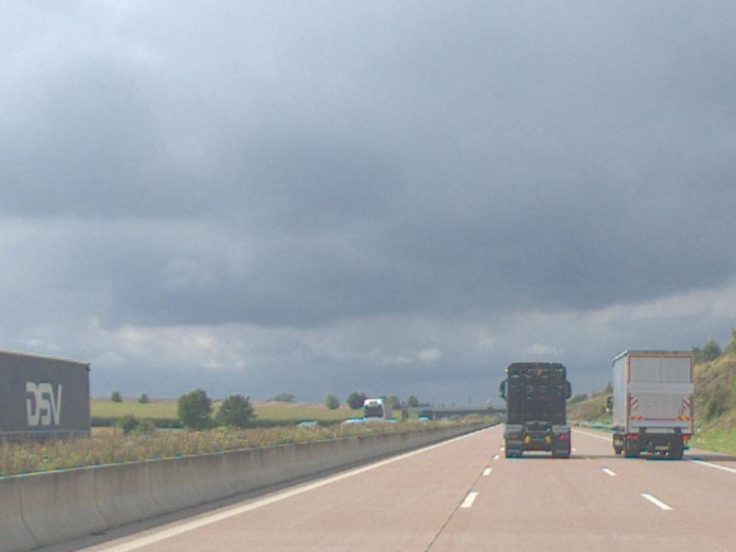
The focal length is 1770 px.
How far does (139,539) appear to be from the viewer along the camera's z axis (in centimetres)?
2198

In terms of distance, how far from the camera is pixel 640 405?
65.0 m

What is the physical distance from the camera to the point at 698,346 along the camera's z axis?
65.0m

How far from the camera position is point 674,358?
65.1 metres

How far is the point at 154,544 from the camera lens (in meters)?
21.0

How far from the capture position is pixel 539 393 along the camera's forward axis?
6977 centimetres

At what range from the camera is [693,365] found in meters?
64.7

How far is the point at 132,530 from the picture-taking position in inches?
940
